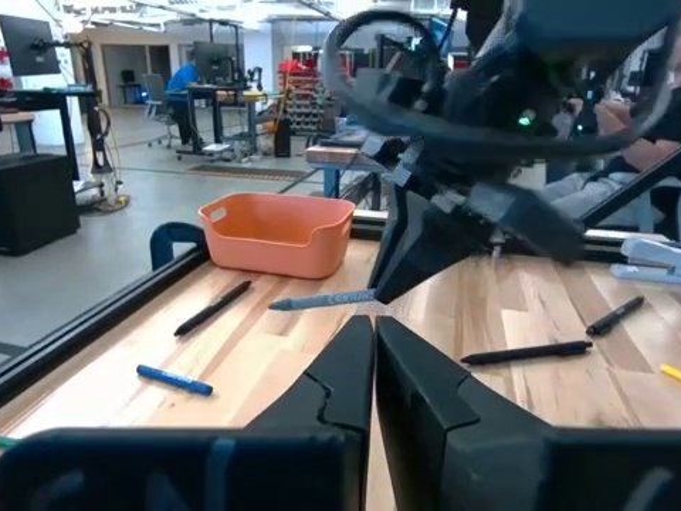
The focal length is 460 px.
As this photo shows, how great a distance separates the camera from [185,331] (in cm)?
47.9

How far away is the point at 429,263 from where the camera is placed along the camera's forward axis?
27.7 cm

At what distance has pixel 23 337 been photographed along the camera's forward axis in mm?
2030

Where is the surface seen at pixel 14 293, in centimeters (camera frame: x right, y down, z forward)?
(-174.9, 20.2, 243.3)

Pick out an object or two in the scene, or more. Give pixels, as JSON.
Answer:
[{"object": "orange bin", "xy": [278, 233]}]

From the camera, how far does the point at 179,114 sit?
511.0 centimetres

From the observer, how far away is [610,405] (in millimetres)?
383

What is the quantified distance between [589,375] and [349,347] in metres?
0.418

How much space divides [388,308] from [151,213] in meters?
3.677

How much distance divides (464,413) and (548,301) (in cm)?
56.0

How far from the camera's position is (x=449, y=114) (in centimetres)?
23.9

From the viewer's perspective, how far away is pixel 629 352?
461mm

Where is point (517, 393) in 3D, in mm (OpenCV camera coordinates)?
(153, 120, 396)

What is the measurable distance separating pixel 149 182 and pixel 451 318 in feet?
15.853

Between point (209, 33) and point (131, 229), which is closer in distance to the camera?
point (131, 229)

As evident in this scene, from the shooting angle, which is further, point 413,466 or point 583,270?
point 583,270

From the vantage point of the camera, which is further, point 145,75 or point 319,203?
point 145,75

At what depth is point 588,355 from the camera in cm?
45.4
